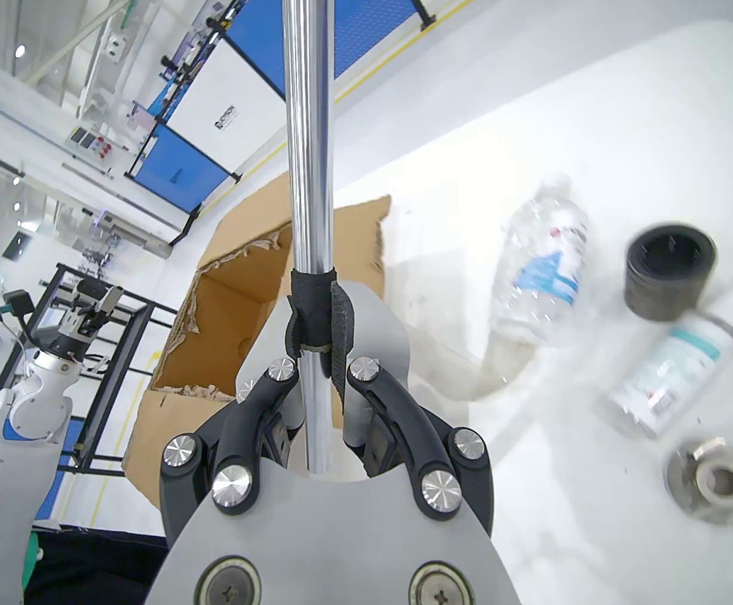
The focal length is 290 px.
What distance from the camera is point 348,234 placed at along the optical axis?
30.4 centimetres

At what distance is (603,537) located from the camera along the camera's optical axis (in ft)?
0.678

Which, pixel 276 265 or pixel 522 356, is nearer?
pixel 522 356

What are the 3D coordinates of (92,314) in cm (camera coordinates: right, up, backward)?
(-47.3, -2.2, -45.0)

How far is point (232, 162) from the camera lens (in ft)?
11.513

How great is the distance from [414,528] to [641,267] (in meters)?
0.246

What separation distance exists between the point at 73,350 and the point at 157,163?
4.292 metres

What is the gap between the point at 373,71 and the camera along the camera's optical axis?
241.3cm

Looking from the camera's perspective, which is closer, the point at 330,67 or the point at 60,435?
the point at 330,67

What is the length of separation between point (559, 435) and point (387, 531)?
25.6 centimetres

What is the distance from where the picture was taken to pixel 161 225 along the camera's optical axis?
3985 mm

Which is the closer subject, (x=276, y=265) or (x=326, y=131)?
(x=326, y=131)

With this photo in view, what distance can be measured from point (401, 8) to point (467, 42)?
30.65 inches

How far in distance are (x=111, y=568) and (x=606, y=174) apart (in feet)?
4.380

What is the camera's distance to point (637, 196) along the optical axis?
0.928 ft

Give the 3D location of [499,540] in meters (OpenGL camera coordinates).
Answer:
(0.110, -0.200, -0.242)

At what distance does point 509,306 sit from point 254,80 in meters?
3.426

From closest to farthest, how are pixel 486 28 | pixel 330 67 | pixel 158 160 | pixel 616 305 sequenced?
pixel 330 67 → pixel 616 305 → pixel 486 28 → pixel 158 160

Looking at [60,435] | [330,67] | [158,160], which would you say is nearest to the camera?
[330,67]

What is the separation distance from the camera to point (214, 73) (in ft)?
8.354

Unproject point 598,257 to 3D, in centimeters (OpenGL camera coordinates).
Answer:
(22.7, 4.4, -28.5)

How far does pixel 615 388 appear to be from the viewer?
0.239 metres

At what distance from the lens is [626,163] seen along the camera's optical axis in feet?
0.984
